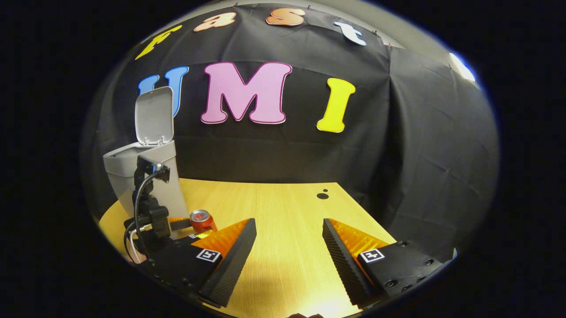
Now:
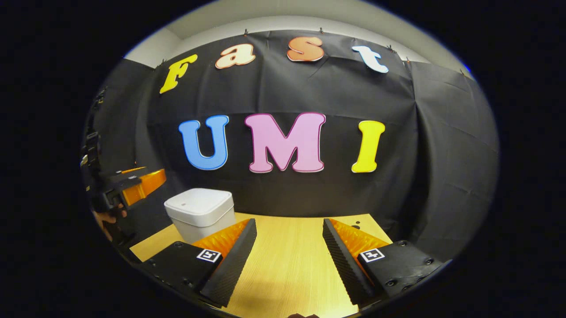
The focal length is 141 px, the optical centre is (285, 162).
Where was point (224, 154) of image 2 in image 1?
[177, 104]
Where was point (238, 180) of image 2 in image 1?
[188, 136]
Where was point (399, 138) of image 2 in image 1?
[370, 104]
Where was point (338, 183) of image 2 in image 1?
[301, 141]
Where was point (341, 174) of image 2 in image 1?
[304, 130]
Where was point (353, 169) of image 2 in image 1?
[319, 126]
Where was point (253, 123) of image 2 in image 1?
[212, 71]
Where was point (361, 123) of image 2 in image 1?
[329, 80]
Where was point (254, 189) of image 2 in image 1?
[204, 146]
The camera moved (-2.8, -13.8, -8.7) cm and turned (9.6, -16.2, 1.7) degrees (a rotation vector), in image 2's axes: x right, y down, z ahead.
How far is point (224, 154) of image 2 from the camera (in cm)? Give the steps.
Same point in image 1: (177, 104)
Lens distortion: too large to triangulate
Depth ≈ 69.1 cm
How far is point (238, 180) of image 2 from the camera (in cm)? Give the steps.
Same point in image 1: (188, 136)
Lens distortion: too large to triangulate
Depth ≈ 73.4 cm
